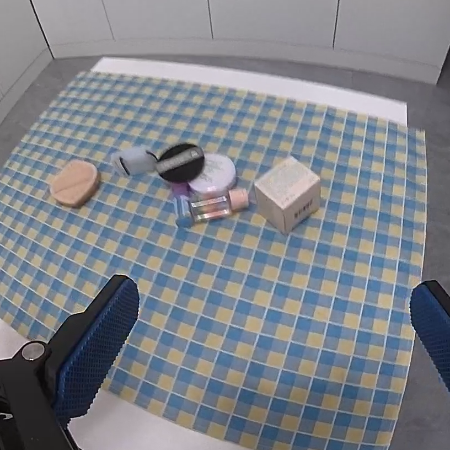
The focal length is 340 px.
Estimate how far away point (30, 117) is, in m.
1.140
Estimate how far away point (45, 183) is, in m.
0.388
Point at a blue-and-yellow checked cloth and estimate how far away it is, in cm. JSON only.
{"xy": [268, 341], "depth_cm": 28.7}
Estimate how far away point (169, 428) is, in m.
0.235
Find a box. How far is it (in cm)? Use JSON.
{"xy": [287, 191], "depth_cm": 32.0}
